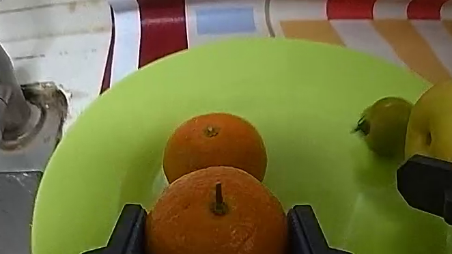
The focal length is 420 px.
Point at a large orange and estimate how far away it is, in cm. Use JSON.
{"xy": [215, 231], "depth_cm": 9.6}
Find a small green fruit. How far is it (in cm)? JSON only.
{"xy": [382, 123], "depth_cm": 18.8}
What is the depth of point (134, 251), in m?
0.10
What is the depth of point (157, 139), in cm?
19.6
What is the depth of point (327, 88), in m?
0.23
